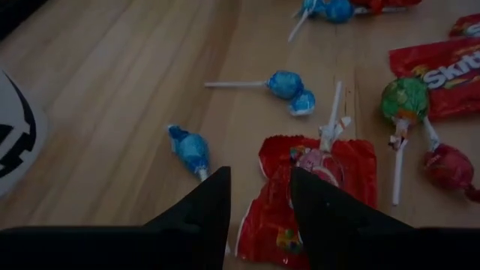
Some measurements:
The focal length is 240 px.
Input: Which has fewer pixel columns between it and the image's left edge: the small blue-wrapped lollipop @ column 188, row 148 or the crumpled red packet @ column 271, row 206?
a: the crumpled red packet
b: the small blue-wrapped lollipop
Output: b
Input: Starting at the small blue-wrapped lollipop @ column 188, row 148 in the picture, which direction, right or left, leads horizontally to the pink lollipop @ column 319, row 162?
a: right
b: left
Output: a
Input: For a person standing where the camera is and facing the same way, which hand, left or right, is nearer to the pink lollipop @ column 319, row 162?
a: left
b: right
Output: b
